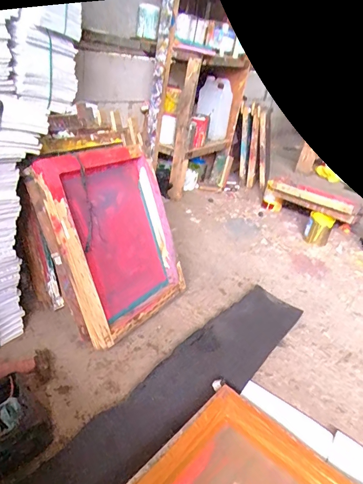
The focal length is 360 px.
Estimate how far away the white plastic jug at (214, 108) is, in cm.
169.1
